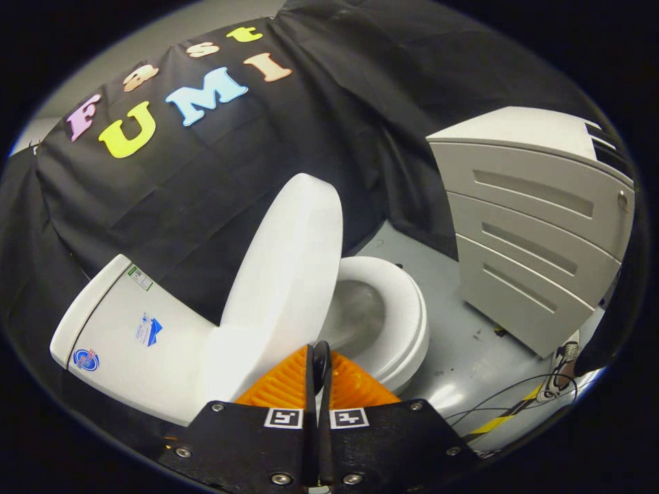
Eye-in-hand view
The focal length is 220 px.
<question>Of the surface at <422, 355> and the grey floor near <466, 342>, which is a longer way from the camera?</question>
<answer>the grey floor near <466, 342></answer>
<question>How far into the scene is the surface at <362, 402>, counting from the camera? No need to be exact.</question>
<answer>around 3 inches</answer>
<question>please estimate depth for the surface at <213, 168>
No need to be exact.</question>
<answer>around 35 inches</answer>
<question>Order the surface at <207, 308> and the surface at <470, 272> by distance to the camera: which is closest?</question>
<answer>the surface at <470, 272></answer>
<question>How far off is the surface at <325, 165> from whoever took this picture? No need to be exact.</question>
<answer>around 43 inches</answer>
<question>Using depth, how far is the surface at <207, 308> from the surface at <422, 355>? No need to be exact.</question>
<answer>around 46 inches</answer>
